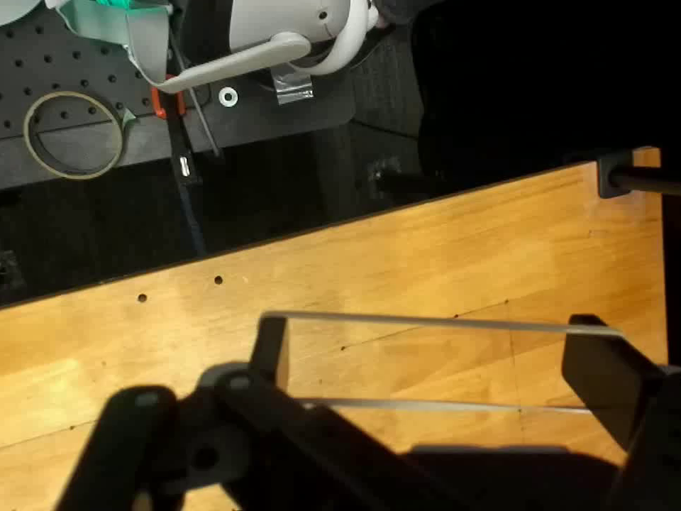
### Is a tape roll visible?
yes

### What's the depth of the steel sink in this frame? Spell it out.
not visible

